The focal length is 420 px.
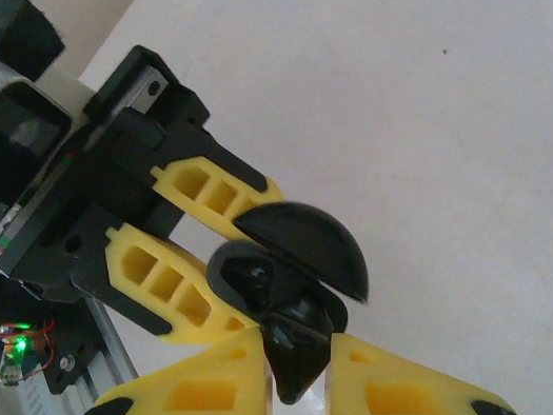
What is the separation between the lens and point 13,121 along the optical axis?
0.320 ft

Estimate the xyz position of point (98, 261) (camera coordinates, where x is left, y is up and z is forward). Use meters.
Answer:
(0.058, -0.018, 0.138)

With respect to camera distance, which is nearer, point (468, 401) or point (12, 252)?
point (468, 401)

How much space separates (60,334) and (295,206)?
1.211 feet

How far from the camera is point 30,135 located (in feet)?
0.350

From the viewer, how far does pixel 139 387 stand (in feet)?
0.224

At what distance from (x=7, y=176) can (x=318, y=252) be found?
8.4 centimetres

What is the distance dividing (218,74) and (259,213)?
0.321 m

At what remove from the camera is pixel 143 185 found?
0.166m

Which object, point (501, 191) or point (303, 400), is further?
point (303, 400)

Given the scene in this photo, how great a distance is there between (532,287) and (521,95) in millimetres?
117

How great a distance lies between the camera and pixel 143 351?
1.151ft

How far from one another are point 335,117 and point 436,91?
0.076 m

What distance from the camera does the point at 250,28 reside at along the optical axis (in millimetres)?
405

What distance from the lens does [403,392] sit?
0.070 m

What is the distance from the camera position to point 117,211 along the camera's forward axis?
0.531ft

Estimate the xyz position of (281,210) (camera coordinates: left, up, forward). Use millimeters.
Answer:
(-2, -1, 122)

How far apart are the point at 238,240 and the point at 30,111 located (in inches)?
2.58

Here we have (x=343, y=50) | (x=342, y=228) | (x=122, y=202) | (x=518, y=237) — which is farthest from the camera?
(x=343, y=50)

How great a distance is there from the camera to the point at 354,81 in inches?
12.52

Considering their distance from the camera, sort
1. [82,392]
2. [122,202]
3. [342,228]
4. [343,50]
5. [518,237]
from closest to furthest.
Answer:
[342,228]
[122,202]
[518,237]
[343,50]
[82,392]

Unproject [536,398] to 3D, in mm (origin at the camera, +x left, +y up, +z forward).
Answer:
(-129, -95, 198)

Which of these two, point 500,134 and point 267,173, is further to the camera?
point 267,173
